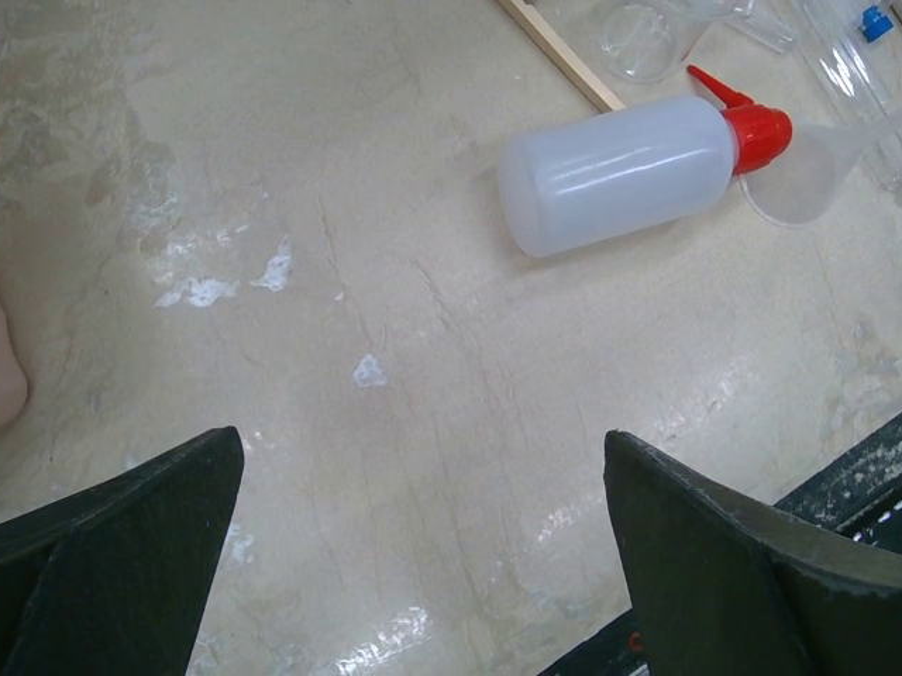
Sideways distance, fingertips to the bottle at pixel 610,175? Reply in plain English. The lateral offset of the bottle at pixel 610,175 from the gripper fingertips is 0.080 meters to the right.
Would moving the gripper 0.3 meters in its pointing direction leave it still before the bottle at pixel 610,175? no
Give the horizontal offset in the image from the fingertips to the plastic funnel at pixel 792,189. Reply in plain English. The left/right gap between the gripper fingers and the plastic funnel at pixel 792,189 measures 0.204 meters to the right.
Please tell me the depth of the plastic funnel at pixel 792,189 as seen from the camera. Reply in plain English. The camera sees the plastic funnel at pixel 792,189 at a depth of 0.347 meters.
